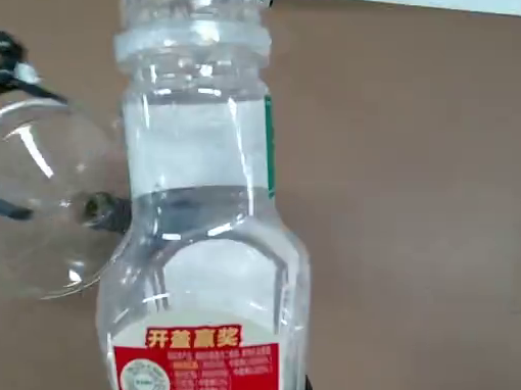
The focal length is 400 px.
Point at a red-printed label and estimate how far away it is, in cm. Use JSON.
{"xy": [196, 387], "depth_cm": 9.6}
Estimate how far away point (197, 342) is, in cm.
9.4
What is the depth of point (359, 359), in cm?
55.2
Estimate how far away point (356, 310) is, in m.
0.56
